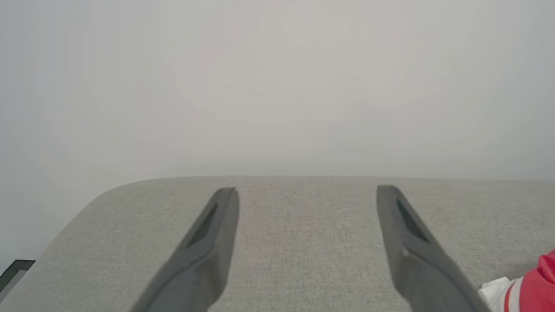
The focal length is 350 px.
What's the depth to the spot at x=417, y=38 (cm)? I'd estimate 51.4 centimeters.
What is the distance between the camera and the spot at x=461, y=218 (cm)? Somewhere near 36.0 centimeters.
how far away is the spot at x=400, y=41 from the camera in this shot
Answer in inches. About 20.4 inches.
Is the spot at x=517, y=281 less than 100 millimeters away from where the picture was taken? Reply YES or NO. NO
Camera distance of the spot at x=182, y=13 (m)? The depth is 0.506 meters.
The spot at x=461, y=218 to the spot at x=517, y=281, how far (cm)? Just about 10.8 centimeters.
